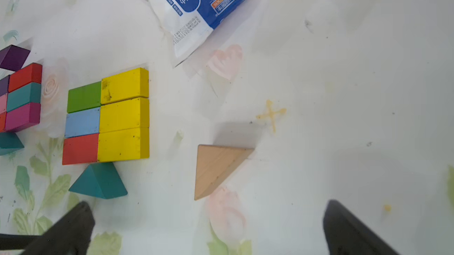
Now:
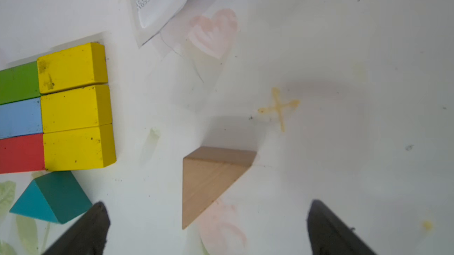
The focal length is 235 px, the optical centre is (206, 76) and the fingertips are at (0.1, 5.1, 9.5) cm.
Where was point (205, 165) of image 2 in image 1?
[213, 149]
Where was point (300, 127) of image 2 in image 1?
[287, 128]
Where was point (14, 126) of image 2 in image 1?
[78, 128]
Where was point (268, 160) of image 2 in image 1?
[264, 155]
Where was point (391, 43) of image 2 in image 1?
[351, 66]
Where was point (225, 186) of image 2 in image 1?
[228, 168]
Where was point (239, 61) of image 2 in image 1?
[243, 80]
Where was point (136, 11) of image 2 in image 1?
[172, 45]
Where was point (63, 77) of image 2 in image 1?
[118, 92]
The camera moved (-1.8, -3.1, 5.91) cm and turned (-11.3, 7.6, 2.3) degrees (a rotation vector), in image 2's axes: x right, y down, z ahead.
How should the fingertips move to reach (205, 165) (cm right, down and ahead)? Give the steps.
In image 1: (213, 149)
Lens distortion: small
With the camera's turn undone = (213, 149) rotated by (11.3, -7.6, -2.3) degrees = (184, 101)
Shift in y = 101 - 165 = -64 px
Pixels from centre = 101 - 76 = 25 px
Depth = (focal length * move down - pixels from centre * move ahead) / shift = (235 * (-3.1) - 25 * 5.91) / (-64) = (-728.5 - 147.75) / (-64) = -876.25 / (-64) = 13.7 cm
Right of the camera ~ -0.1 cm
Down from the camera ~ 4.8 cm
Offset = (right, down, depth) - fingertips = (-0.1, 4.8, 13.7) - (0.1, 5.1, 9.5) = (-0.2, -0.3, 4.2) cm
Between the fingers? no
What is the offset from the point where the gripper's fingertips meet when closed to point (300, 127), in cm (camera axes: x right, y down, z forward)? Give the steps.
In image 1: (287, 128)
Lens distortion: small
With the camera's turn undone = (287, 128) rotated by (11.3, -7.6, -2.3) degrees = (253, 77)
Shift in y = 77 - 127 = -50 px
Pixels from centre = 77 - 76 = 1 px
Depth = (focal length * move down - pixels from centre * move ahead) / shift = (235 * (-3.1) - 1 * 5.91) / (-50) = (-728.5 - 5.91) / (-50) = -734.41 / (-50) = 14.7 cm
Right of the camera ~ 5.9 cm
Down from the camera ~ 2.9 cm
Offset = (right, down, depth) - fingertips = (5.9, 2.9, 14.7) - (0.1, 5.1, 9.5) = (5.8, -2.2, 5.2) cm
Between the fingers? no
